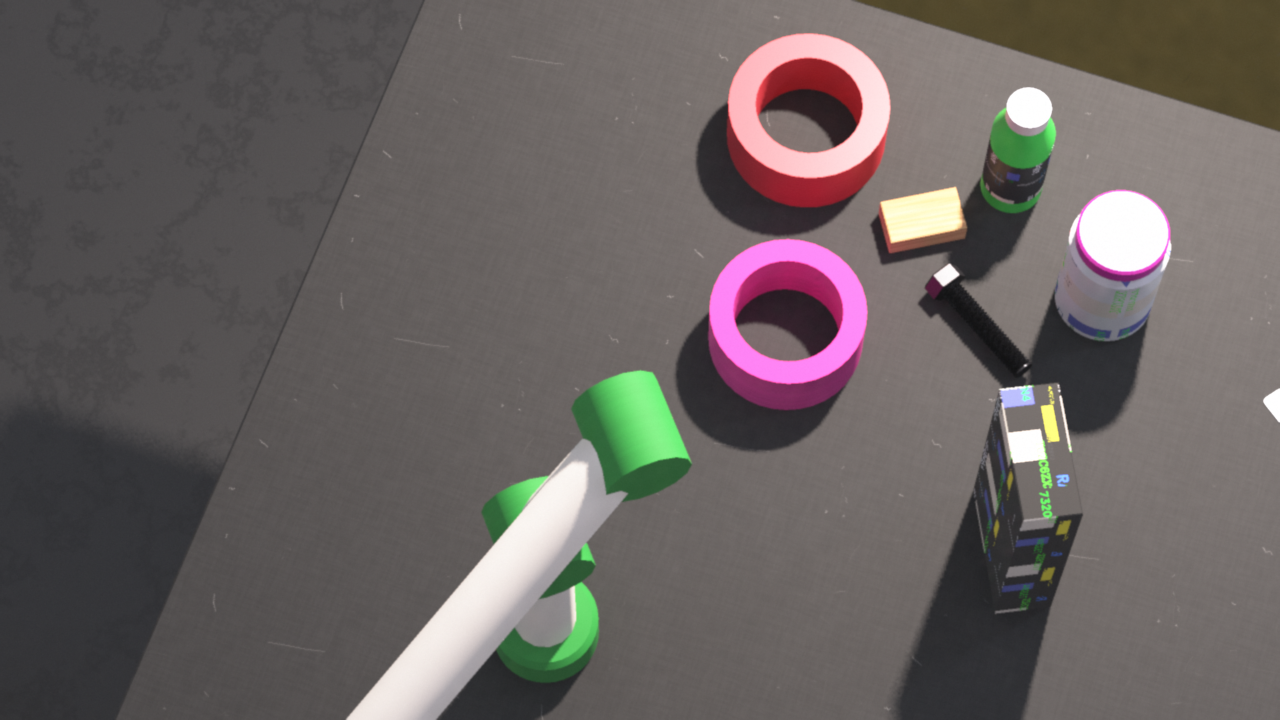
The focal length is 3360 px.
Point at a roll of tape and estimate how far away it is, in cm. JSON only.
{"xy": [822, 74], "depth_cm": 240.6}
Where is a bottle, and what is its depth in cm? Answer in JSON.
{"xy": [1018, 152], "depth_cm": 231.0}
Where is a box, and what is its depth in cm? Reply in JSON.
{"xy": [1027, 497], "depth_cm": 211.4}
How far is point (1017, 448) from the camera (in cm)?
212.7
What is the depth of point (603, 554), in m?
2.291
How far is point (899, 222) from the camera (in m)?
2.368
